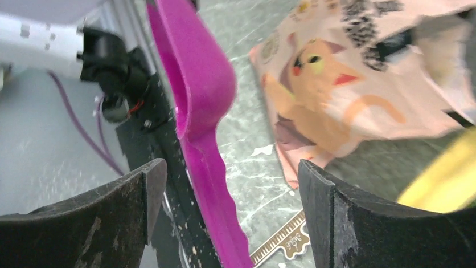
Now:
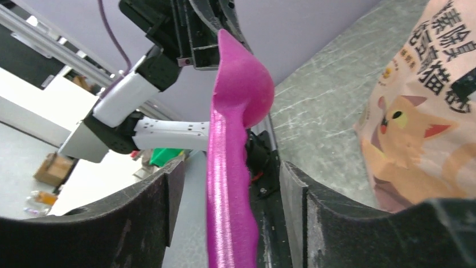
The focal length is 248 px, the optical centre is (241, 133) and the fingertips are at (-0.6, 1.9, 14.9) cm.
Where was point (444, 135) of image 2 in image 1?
[351, 85]
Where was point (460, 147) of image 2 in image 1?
[361, 97]
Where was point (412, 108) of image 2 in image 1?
[329, 55]
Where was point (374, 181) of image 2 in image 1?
[277, 118]
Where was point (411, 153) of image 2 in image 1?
[321, 98]
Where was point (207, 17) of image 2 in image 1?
out of view
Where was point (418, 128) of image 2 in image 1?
[330, 75]
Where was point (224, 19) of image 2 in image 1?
out of view
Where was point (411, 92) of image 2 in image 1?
[333, 38]
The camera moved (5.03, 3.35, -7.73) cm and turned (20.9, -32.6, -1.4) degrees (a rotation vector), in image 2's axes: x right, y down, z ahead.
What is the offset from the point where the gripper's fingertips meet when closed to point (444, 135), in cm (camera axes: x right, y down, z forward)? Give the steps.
In image 1: (351, 85)
Lens distortion: small
Corrected for the turn = (351, 85) rotated by (-20.9, 32.6, 1.4) degrees = (616, 186)
Shift in x = 616 - 444 = 172 px
Pixels from centre = 616 - 241 = 375 px
Depth = (focal length * move right - pixels from centre * move ahead) / shift = (248 * 5.03 - 375 * (-7.73)) / 172 = (1247.44 - (-2898.75)) / 172 = 4146.19 / 172 = 24.1 cm
Right of the camera: about 20.0 cm
Down from the camera: about 0.1 cm
Offset = (right, down, depth) - fingertips = (20.0, 0.1, 24.1) - (-0.6, 1.9, 14.9) = (20.6, -1.8, 9.2) cm
Between the fingers? no
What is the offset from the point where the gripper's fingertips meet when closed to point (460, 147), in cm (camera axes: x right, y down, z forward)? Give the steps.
In image 1: (361, 97)
Lens distortion: small
Corrected for the turn = (361, 97) rotated by (-20.9, 32.6, 1.4) degrees = (653, 207)
Shift in x = 653 - 460 = 193 px
Pixels from centre = 653 - 241 = 412 px
Depth = (focal length * move right - pixels from centre * move ahead) / shift = (248 * 5.03 - 412 * (-7.73)) / 193 = (1247.44 - (-3184.76)) / 193 = 4432.2 / 193 = 23.0 cm
Right of the camera: about 20.6 cm
Down from the camera: about 1.3 cm
Offset = (right, down, depth) - fingertips = (20.6, 1.3, 23.0) - (-0.6, 1.9, 14.9) = (21.2, -0.6, 8.1) cm
Between the fingers? no
